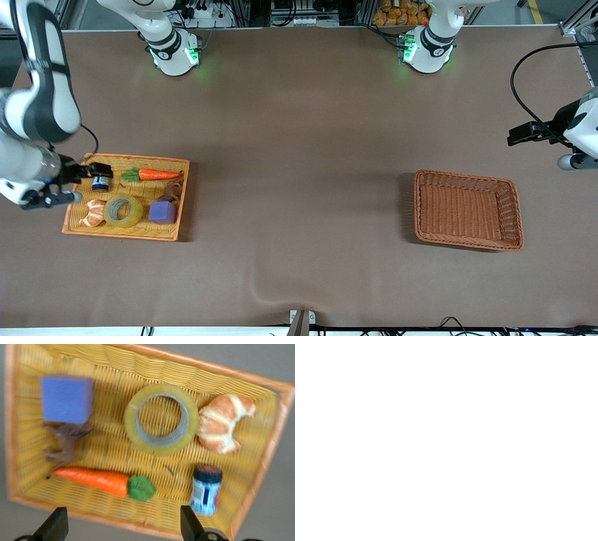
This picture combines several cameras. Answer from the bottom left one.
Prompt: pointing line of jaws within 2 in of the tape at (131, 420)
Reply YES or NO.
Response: NO

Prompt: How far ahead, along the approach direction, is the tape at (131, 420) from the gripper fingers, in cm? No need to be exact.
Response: 13 cm

